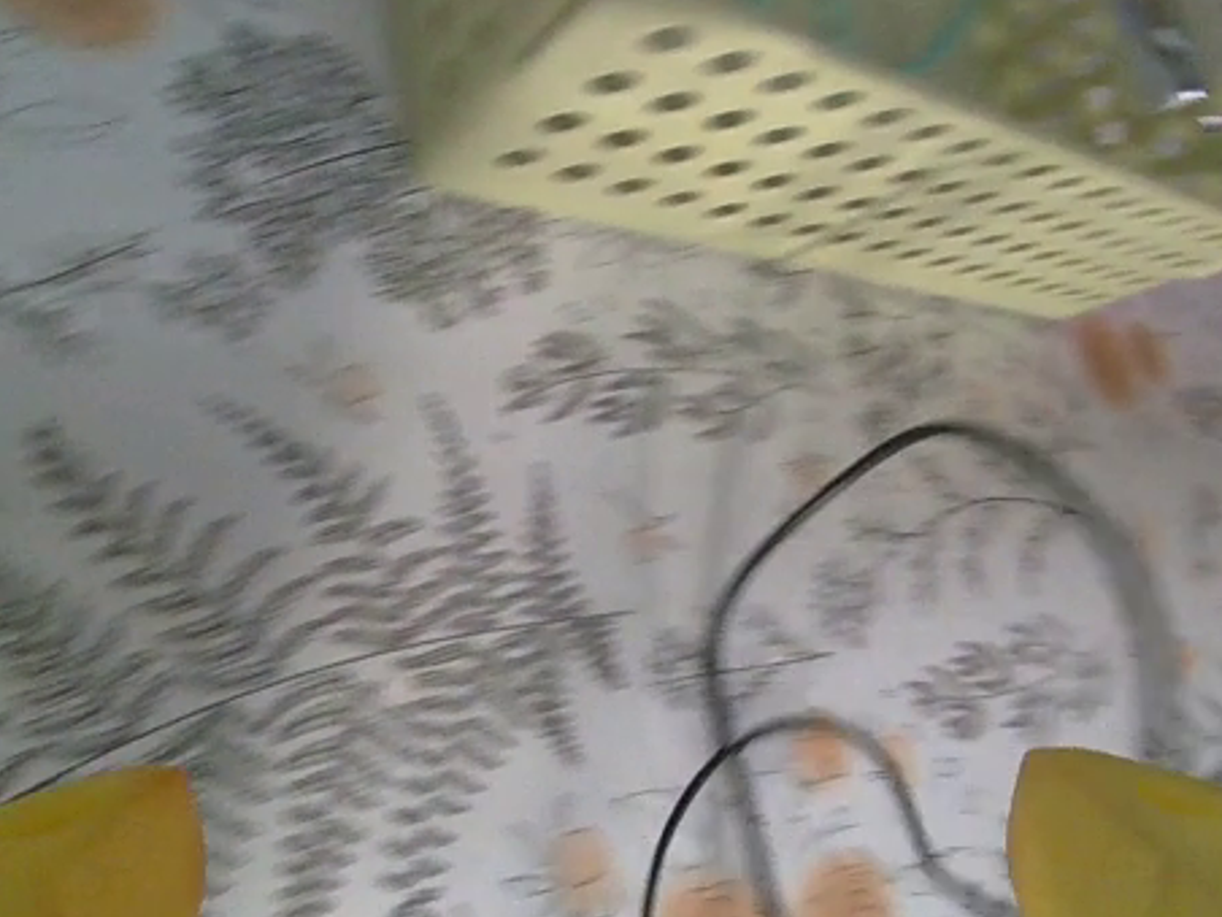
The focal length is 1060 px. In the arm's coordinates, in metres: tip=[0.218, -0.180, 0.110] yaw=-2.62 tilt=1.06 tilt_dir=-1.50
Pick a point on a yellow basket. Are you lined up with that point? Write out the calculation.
Yellow basket: at (847, 155)
Where the gripper would land if lowered vertically: (231, 864)
Gap right in the image: about 0.093 m
Gap up in the image: about 0.142 m
Image right, in the arm's axes = (cos(yaw), sin(yaw)) = (cos(-2.62), sin(-2.62)) = (-0.867, -0.498)
Image up, in the arm's axes = (-sin(yaw), cos(yaw)) = (0.498, -0.867)
Move = gap right * image right + gap up * image up = 0.093 * (-0.867, -0.498) + 0.142 * (0.498, -0.867) = (-0.010, -0.169) m
Target = tip + move = (0.218, -0.180) + (-0.010, -0.169) = (0.208, -0.349) m
Distance to move = sqrt((-0.010)^2 + (-0.169)^2) = 0.169 m
Lined up (within 0.02 m)? 0.169 >= 0.02, so no
